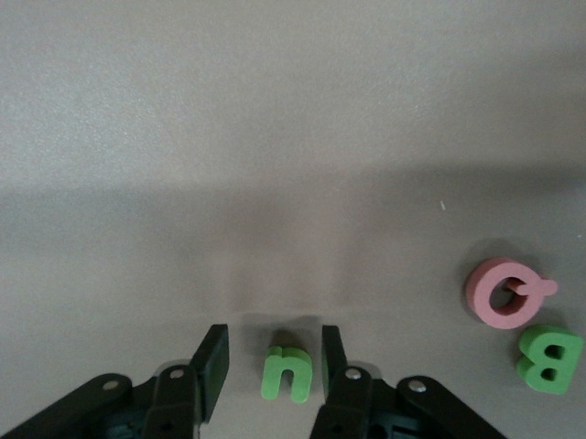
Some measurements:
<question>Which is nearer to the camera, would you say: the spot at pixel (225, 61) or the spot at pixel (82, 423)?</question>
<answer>spot at pixel (82, 423)</answer>
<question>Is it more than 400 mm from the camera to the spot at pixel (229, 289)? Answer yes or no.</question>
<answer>no</answer>
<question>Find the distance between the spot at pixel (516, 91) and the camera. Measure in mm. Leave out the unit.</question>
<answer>153</answer>
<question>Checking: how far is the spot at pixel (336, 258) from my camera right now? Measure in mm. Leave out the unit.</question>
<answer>164</answer>
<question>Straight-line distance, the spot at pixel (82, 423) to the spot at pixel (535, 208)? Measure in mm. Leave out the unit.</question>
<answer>190</answer>
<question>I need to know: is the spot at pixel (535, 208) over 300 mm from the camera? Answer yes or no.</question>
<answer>no</answer>
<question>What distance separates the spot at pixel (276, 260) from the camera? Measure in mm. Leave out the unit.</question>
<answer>164</answer>
